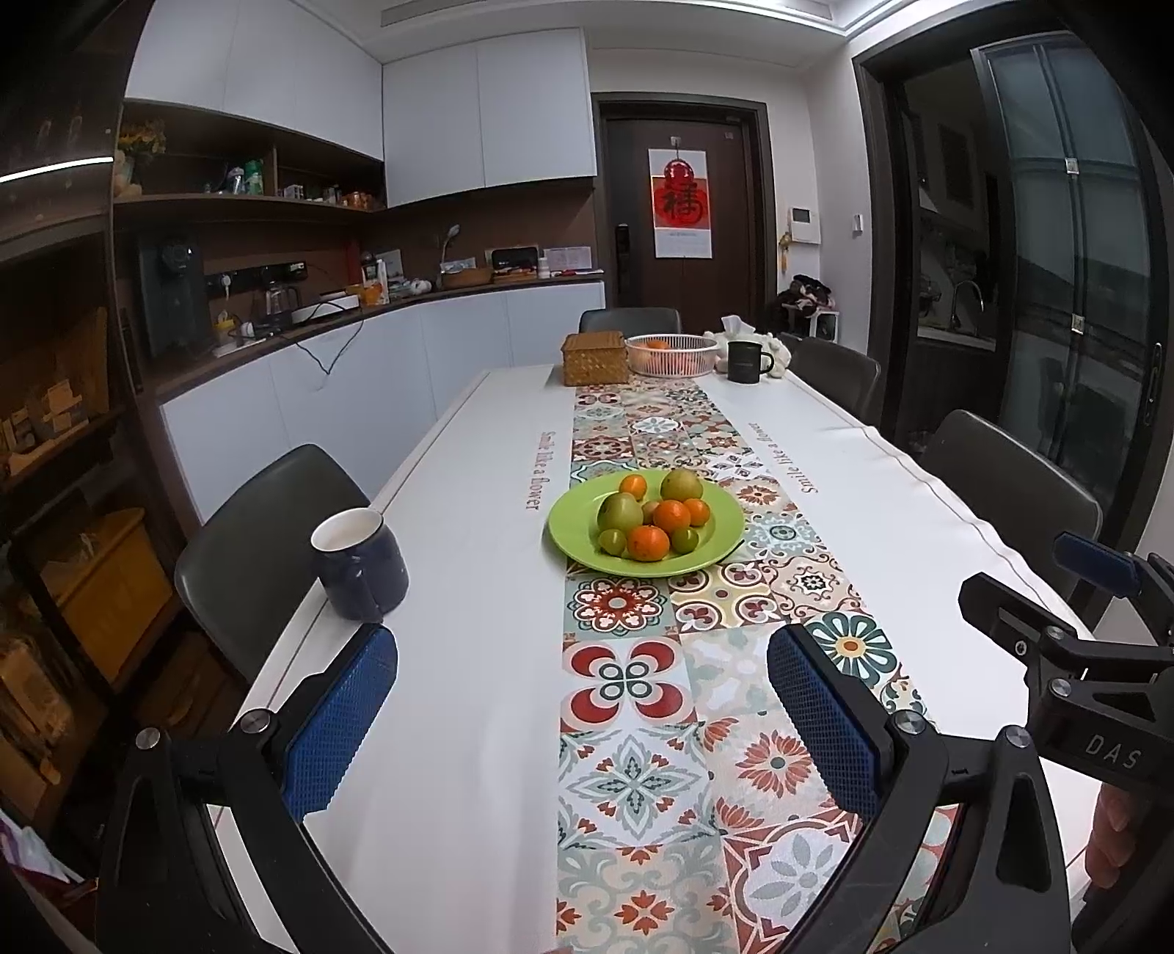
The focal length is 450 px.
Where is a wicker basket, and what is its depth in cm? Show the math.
Position in the image: (593, 356)
Opposite edges: (563, 359), (626, 356)
Apparent span = √((626 − 563)² + (359 − 356)²) = 63 px
Real span ≈ 15.0 cm
Depth = focal length × real span ÷ apparent span = 450 × 15.0 ÷ 63 = 107.1 cm
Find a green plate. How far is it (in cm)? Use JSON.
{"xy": [572, 528], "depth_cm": 49.7}
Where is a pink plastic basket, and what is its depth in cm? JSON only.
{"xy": [690, 356], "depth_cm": 105.0}
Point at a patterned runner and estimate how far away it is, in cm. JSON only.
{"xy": [703, 829], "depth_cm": 21.3}
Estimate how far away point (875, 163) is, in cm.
123.5
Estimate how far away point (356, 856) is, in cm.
19.3
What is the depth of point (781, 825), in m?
0.204
